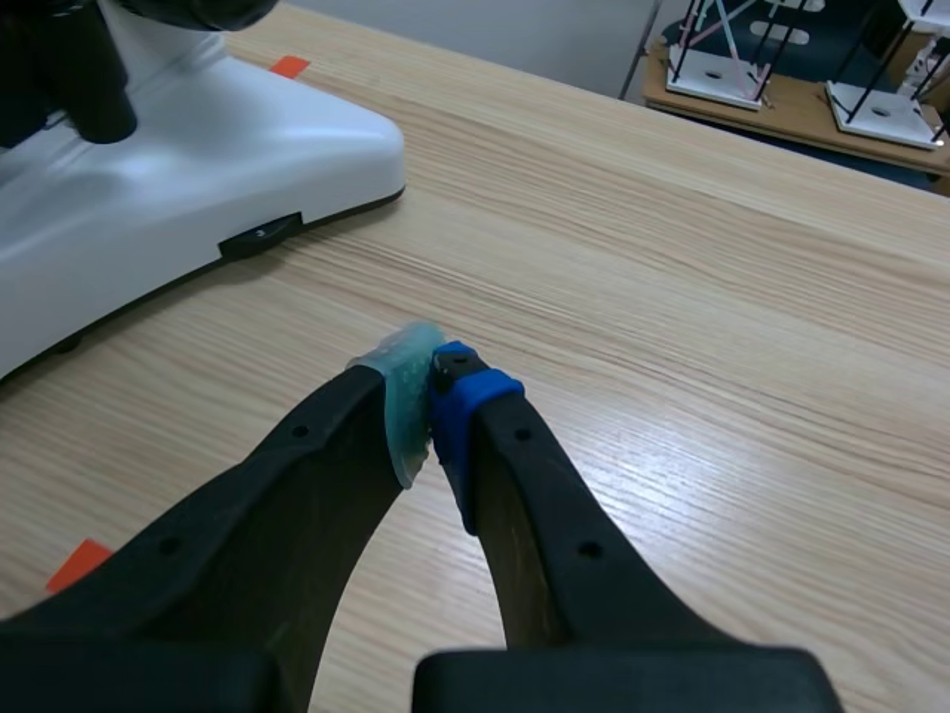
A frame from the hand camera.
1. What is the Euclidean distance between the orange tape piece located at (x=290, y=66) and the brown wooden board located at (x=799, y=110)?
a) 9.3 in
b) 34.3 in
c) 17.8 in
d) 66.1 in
b)
